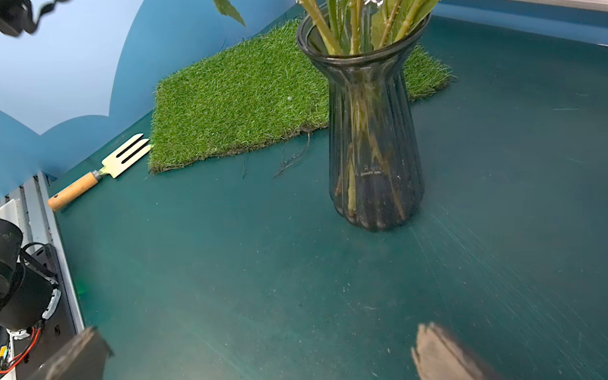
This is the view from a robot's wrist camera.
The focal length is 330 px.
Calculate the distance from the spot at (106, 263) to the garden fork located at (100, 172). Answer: About 20.8 cm apart.
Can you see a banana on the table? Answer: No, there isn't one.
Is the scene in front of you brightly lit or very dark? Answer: Brightly lit
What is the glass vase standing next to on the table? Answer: The vase is standing next to a piece of artificial grass.
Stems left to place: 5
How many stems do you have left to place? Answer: I have 5 stems left to place.
